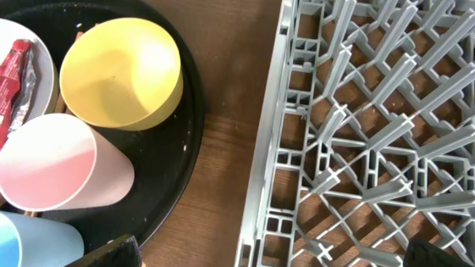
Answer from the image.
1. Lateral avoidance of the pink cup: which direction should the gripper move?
right
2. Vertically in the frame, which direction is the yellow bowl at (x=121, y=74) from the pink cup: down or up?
up
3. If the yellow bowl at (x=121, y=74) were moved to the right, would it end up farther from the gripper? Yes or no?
no
